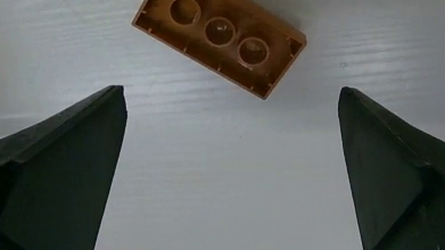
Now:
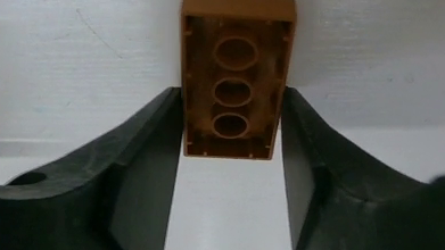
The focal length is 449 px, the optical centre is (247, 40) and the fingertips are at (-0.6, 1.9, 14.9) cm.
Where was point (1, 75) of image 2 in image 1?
[3, 50]
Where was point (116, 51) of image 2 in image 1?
[83, 17]
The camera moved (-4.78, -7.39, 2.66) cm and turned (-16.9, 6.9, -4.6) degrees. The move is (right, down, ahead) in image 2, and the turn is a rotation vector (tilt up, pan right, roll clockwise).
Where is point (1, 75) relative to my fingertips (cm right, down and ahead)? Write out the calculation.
Same point in image 1: (3, 50)
Lens distortion: small
Corrected for the turn = (3, 50) rotated by (16.9, -6.9, 4.6) degrees = (-81, -115)
Shift in y = -115 - 75 = -190 px
Pixels from centre = -115 - 40 = -155 px
Depth = (focal length * move down - pixels from centre * move ahead) / shift = (449 * (-7.39) - (-155) * 2.66) / (-190) = (-3318.11 - (-412.3)) / (-190) = -2905.81 / (-190) = 15.3 cm
Right of the camera = (x - centre x) * depth / focal length = (1 - 247) * 15.3 / 449 = -8.4 cm
Down from the camera = (y - centre y) * depth / focal length = (75 - 40) * 15.3 / 449 = 1.2 cm
From the fingertips = (right, down, depth) - fingertips = (-8.4, 1.2, 15.3) - (-0.6, 1.9, 14.9) = (-7.8, -0.7, 0.4) cm
Between the fingers? no
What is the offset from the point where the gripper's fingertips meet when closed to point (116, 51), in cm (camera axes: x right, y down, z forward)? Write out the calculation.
Same point in image 1: (83, 17)
Lens distortion: small
Corrected for the turn = (83, 17) rotated by (16.9, -6.9, 4.6) degrees = (13, -145)
Shift in y = -145 - 51 = -196 px
Pixels from centre = -145 - 40 = -185 px
Depth = (focal length * move down - pixels from centre * move ahead) / shift = (449 * (-7.39) - (-185) * 2.66) / (-196) = (-3318.11 - (-492.1)) / (-196) = -2826.01 / (-196) = 14.4 cm
Right of the camera = (x - centre x) * depth / focal length = (116 - 247) * 14.4 / 449 = -4.2 cm
Down from the camera = (y - centre y) * depth / focal length = (51 - 40) * 14.4 / 449 = 0.4 cm
From the fingertips = (right, down, depth) - fingertips = (-4.2, 0.4, 14.4) - (-0.6, 1.9, 14.9) = (-3.6, -1.5, -0.5) cm
Between the fingers? maybe
